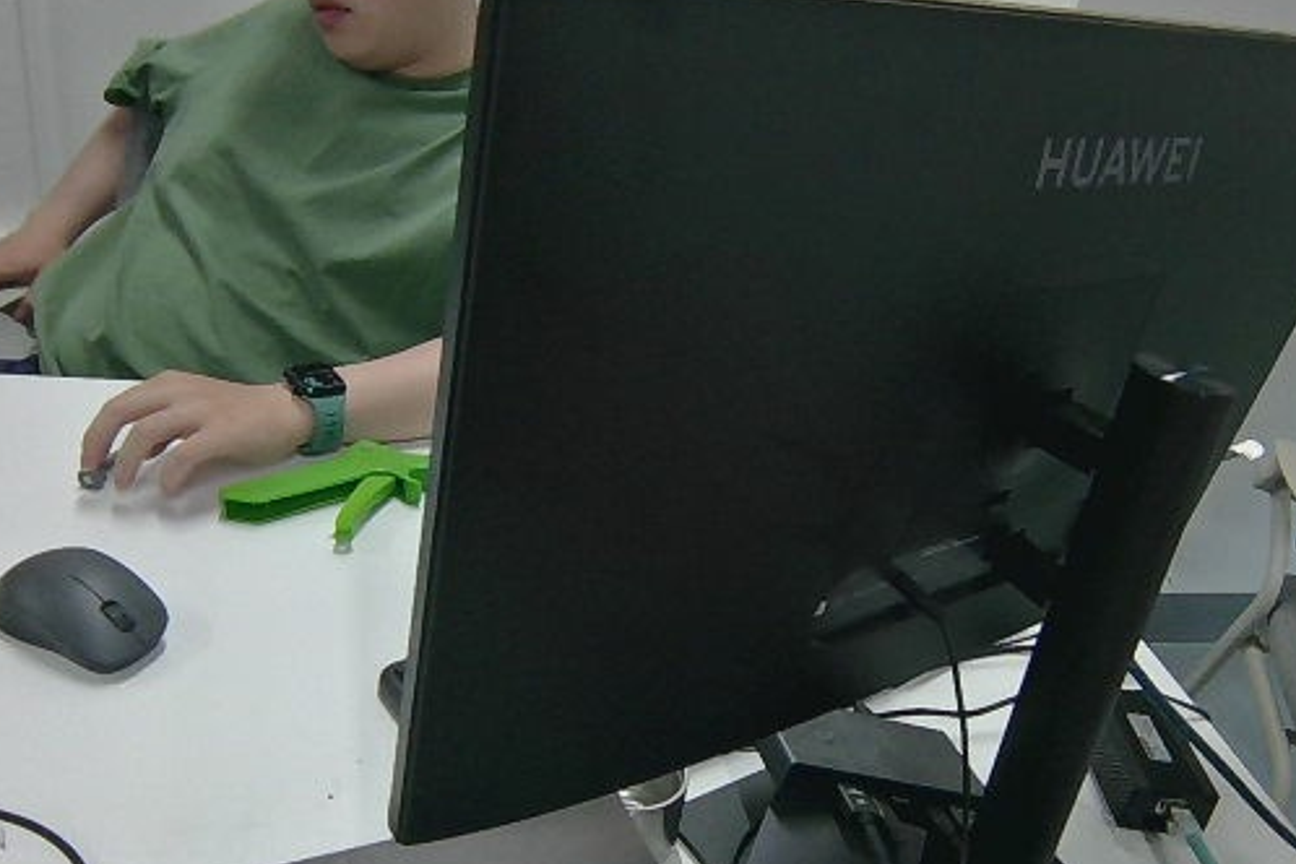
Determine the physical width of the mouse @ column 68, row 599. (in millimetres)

~66 millimetres

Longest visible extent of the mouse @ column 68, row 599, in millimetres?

~99 millimetres

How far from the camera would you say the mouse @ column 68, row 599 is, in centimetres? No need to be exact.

~69 centimetres

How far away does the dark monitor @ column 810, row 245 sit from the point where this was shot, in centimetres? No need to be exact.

~38 centimetres

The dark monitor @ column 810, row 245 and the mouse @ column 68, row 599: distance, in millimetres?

~526 millimetres

